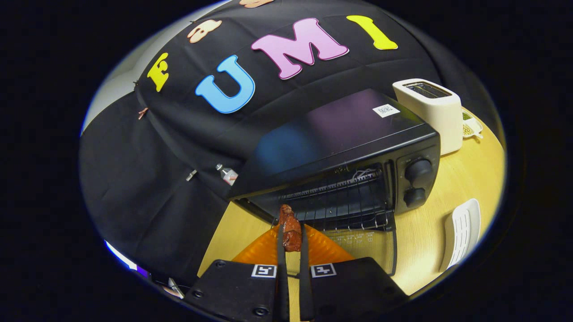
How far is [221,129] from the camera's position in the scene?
740 mm

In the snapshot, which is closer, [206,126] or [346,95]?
[346,95]

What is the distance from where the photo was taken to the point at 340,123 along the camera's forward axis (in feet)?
0.63

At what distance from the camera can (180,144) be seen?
0.80 metres

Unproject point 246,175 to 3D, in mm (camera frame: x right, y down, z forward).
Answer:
(-81, 17, 264)

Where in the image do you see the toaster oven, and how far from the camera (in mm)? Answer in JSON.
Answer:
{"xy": [344, 161], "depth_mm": 136}

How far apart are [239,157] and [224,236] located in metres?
0.55

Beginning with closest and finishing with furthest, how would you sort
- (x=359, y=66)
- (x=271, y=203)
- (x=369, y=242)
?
(x=369, y=242) < (x=271, y=203) < (x=359, y=66)

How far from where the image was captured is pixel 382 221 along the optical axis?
7.42 inches

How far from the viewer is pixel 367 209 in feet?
0.74

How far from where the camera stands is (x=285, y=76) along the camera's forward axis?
0.54 m

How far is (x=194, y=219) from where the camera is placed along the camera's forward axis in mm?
746

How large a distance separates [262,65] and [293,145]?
57.0 centimetres

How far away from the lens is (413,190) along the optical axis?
14.0 cm

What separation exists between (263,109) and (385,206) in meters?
0.68

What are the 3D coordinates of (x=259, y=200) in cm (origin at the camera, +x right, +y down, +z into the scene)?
(-6.5, 7.9, 29.2)

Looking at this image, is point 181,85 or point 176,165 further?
point 176,165

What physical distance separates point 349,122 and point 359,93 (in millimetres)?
142
